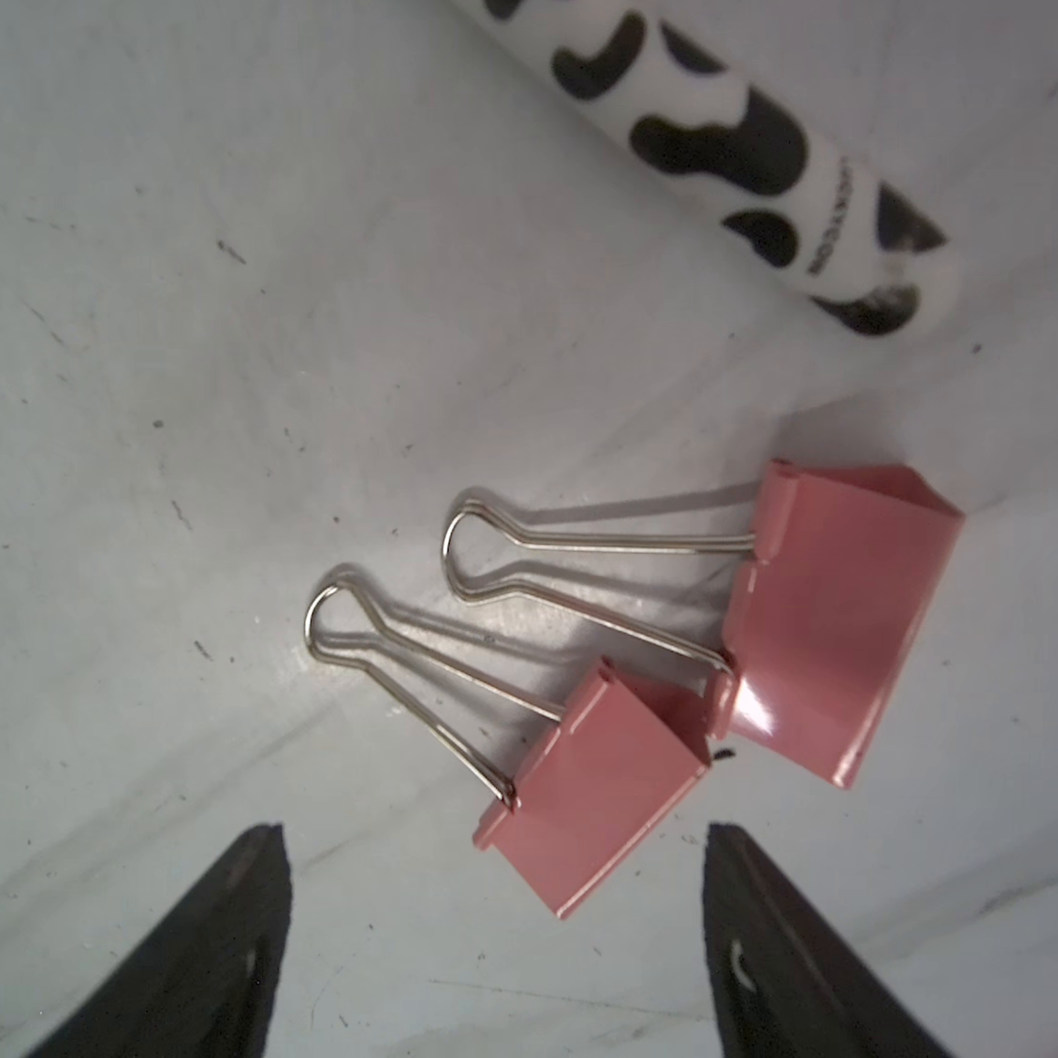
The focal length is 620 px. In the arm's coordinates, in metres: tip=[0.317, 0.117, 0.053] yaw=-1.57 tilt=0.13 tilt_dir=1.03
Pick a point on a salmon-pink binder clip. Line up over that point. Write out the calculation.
Salmon-pink binder clip: at (618, 763)
Where the gripper would land: (520, 706)
Offset right in the image ≈ 0.019 m
Offset up in the image ≈ -0.002 m
Image right, in the arm's axes = (cos(yaw), sin(yaw)) = (cos(-1.57), sin(-1.57)) = (0.001, -1.000)
Image up, in the arm's axes = (-sin(yaw), cos(yaw)) = (1.000, 0.001)
Move = offset right * image right + offset up * image up = 0.019 * (0.001, -1.000) + (-0.002) * (1.000, 0.001) = (-0.002, -0.019) m
Target = tip + move = (0.317, 0.117) + (-0.002, -0.019) = (0.315, 0.098) m
Length of the move = sqrt((-0.002)^2 + (-0.019)^2) = 0.019 m
Lined up already (within 0.02 m)? 0.019 < 0.02, so yes
